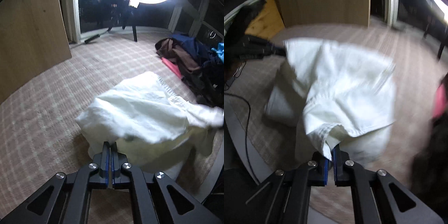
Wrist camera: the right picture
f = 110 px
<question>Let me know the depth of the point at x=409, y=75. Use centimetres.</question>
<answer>Close to 22.7 centimetres.</answer>
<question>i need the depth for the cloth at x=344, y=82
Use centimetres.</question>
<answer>16.4 centimetres or so.</answer>
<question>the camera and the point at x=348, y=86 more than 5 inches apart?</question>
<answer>yes</answer>
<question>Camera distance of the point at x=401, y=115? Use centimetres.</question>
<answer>Maybe 19.5 centimetres.</answer>
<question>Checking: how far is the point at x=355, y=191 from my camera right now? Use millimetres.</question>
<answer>51 millimetres or so.</answer>
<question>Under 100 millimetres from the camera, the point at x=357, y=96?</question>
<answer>no</answer>
